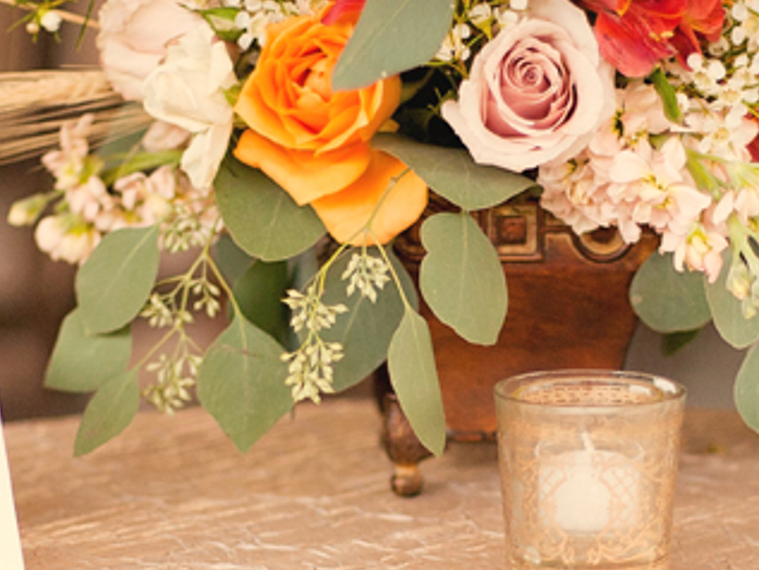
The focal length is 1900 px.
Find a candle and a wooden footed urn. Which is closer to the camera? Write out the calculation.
Candle: at (592, 489), depth ≈ 62.0 cm
Wooden footed urn: at (532, 326), depth ≈ 75.6 cm
Comparison: 62.0 < 75.6
Closer to the camera: candle
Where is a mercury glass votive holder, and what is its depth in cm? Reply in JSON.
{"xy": [587, 484], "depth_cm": 62.1}
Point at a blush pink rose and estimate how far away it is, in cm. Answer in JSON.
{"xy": [535, 89], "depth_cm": 66.2}
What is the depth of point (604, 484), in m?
0.620
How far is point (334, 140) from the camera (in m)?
0.670
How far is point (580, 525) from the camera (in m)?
0.623
